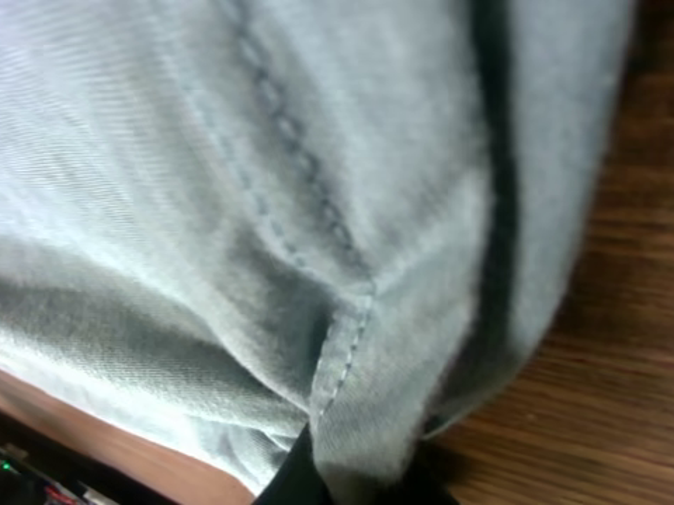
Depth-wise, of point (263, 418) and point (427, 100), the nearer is point (427, 100).
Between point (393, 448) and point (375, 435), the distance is 0.005m.
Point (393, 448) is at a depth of 0.068m.
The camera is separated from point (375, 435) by 0.072m.
